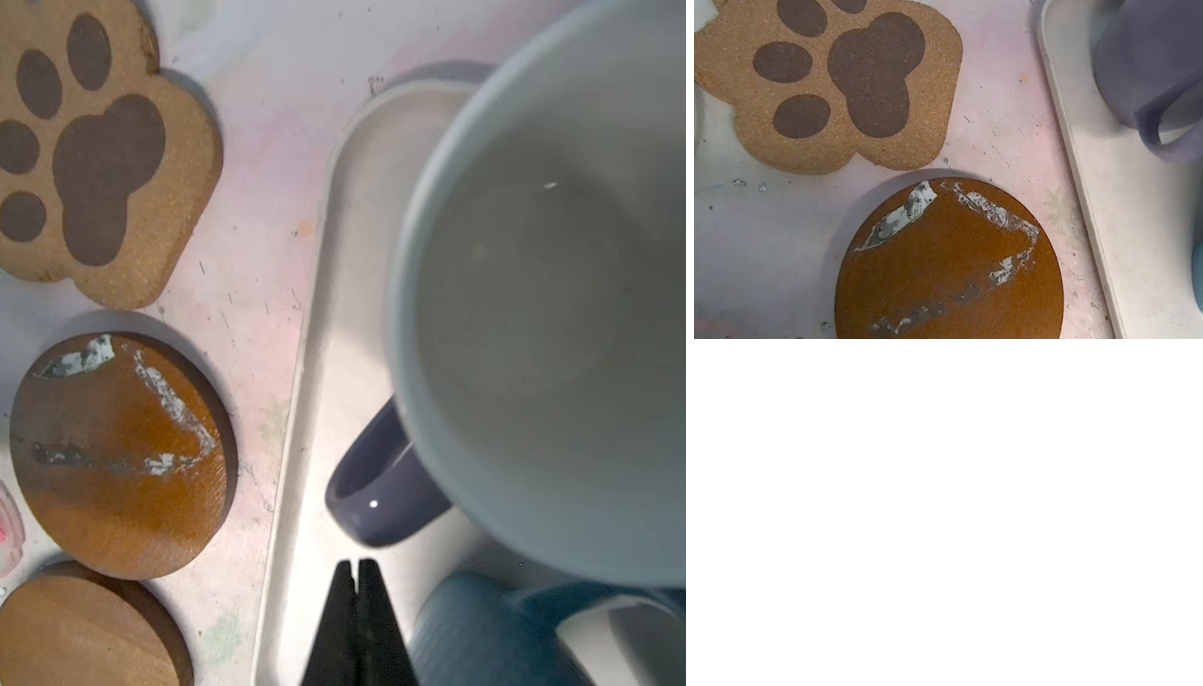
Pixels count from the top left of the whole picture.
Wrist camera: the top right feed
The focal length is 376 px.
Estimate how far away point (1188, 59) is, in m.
0.180
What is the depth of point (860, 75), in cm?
18.9
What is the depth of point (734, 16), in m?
0.174
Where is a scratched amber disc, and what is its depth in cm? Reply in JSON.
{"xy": [948, 306], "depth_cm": 17.6}
